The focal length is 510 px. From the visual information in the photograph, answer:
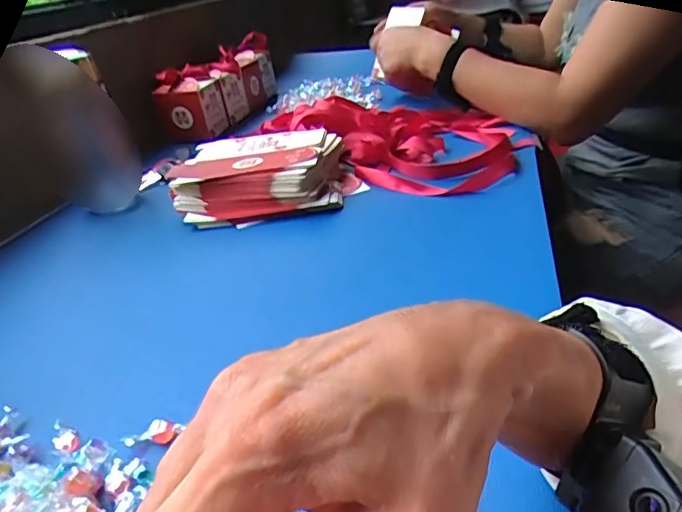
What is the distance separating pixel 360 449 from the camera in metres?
0.126

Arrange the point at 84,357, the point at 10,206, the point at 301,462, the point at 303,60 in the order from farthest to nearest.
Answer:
the point at 303,60
the point at 10,206
the point at 84,357
the point at 301,462

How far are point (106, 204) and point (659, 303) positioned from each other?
84.2cm

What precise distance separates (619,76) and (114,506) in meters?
0.727

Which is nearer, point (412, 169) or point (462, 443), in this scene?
point (462, 443)

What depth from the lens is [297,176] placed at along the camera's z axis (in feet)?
1.897

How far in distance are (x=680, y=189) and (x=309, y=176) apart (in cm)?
60.4

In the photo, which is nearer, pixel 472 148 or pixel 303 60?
pixel 472 148

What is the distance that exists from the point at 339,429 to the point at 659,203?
34.11 inches

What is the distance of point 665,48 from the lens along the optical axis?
66.1cm

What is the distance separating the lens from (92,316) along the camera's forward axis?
1.845 ft

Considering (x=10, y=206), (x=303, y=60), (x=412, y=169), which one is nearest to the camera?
(x=412, y=169)

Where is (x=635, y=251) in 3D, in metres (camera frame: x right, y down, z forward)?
(0.469, -0.007, 0.789)

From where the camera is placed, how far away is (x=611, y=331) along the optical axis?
0.228m

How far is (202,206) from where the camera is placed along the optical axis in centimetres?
60.8

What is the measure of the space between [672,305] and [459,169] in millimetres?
487

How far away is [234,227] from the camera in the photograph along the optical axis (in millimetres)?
589

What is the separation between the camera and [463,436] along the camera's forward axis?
132 mm

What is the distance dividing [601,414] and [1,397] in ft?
1.820

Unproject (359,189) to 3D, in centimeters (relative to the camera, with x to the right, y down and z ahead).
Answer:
(2.4, -8.4, 64.4)

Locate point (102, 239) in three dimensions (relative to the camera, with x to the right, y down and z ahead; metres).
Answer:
(-0.282, -0.019, 0.628)

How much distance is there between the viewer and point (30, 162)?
655 mm

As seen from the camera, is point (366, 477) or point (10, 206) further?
point (10, 206)
